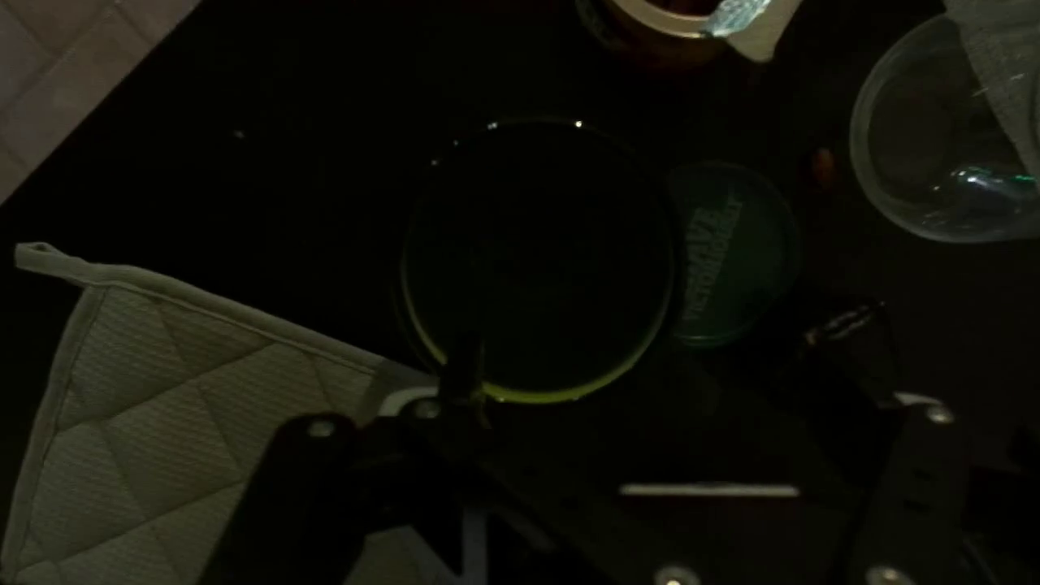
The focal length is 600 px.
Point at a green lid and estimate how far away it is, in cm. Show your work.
Position in the image: (738, 220)
Edges: (730, 164), (740, 336)
Apparent span = √((740 − 730)² + (336 − 164)²) = 172 px
True span ≈ 8.1 cm
Depth = focal length × true span ÷ apparent span = 600 × 8.1 ÷ 172 = 28.3 cm
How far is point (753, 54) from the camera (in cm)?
19.7
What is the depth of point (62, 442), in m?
0.281
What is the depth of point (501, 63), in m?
0.271
